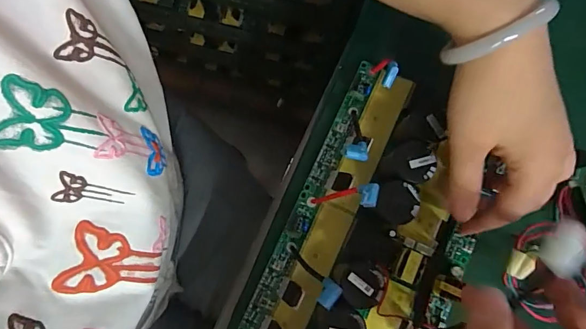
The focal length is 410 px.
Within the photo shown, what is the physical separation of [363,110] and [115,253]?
0.218m

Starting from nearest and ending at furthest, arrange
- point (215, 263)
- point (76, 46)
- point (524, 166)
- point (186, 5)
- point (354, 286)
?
point (76, 46) → point (524, 166) → point (354, 286) → point (215, 263) → point (186, 5)

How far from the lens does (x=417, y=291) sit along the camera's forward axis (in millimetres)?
320

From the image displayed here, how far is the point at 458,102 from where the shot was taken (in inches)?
9.38

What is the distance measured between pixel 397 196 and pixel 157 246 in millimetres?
162

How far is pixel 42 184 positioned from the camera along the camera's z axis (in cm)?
20.3

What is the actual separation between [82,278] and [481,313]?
0.214 meters

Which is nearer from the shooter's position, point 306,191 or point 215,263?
point 306,191

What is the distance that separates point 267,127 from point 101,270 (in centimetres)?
80.5

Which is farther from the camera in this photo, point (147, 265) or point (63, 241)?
point (147, 265)

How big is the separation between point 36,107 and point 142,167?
0.066 m

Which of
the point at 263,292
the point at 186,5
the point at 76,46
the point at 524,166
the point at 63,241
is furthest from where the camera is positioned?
the point at 186,5

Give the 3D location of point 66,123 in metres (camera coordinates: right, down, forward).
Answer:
(-0.108, -0.020, 0.189)

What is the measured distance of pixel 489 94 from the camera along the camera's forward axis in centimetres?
22.9

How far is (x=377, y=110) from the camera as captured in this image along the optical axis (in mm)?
341

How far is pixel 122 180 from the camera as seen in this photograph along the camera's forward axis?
0.724ft

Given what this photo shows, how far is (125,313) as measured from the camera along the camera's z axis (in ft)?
0.788

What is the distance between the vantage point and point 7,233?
0.197 metres

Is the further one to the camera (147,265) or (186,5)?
(186,5)

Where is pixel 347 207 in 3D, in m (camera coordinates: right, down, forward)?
(0.044, 0.034, 0.330)

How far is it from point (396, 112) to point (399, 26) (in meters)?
0.076

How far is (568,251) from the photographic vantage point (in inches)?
7.47

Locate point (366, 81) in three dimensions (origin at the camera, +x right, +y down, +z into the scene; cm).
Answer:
(6.1, -7.1, 34.4)
